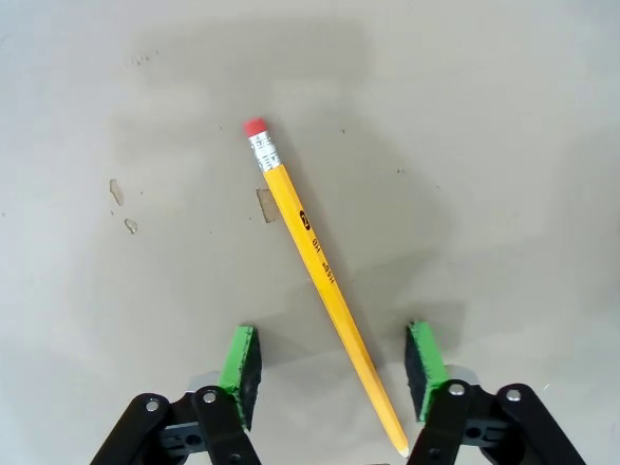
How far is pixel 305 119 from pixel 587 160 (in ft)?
0.36

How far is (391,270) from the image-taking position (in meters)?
0.14

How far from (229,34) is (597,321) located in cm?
20.1

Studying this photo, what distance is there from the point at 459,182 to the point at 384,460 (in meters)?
0.15

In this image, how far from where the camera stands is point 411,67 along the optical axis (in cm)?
11.3

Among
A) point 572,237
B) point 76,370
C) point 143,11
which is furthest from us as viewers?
point 76,370

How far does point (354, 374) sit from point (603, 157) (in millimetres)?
139

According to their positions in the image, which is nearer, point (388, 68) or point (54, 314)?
point (388, 68)

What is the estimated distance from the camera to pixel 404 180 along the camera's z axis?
127mm

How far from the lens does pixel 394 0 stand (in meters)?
0.11

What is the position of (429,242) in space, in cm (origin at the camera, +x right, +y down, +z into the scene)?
(4.3, 0.4, 13.4)

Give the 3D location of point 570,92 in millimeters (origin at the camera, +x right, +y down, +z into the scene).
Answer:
(97, -53, 112)

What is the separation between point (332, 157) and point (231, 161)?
3.4 cm

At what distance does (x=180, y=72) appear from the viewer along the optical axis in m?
0.12

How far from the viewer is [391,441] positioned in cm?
17.1

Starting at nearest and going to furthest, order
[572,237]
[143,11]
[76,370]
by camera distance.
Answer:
[143,11]
[572,237]
[76,370]

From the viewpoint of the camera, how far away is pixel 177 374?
0.519 feet

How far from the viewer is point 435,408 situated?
9.0cm

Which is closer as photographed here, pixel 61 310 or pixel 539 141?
pixel 539 141

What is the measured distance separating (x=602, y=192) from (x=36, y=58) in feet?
0.77

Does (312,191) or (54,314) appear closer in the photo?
(312,191)

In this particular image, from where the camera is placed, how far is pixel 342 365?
0.15 metres

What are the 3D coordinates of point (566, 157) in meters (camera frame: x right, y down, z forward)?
(0.097, -0.029, 0.121)
